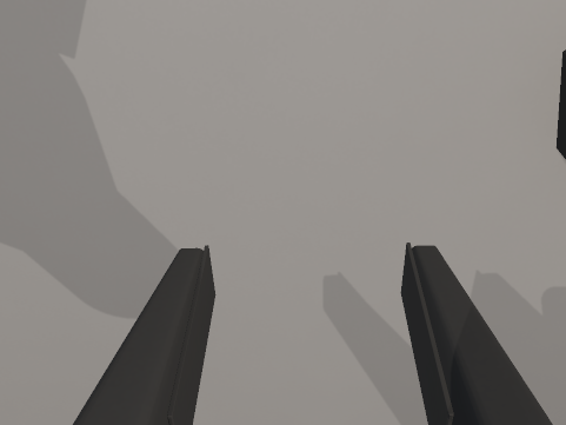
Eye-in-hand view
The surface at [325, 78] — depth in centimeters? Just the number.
11.3

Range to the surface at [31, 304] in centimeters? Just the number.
15.4

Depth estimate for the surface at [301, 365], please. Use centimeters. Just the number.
16.5

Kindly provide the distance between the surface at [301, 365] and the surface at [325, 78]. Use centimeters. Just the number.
8.9

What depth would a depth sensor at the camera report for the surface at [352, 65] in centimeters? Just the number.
11.1

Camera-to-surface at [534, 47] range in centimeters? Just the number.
10.8

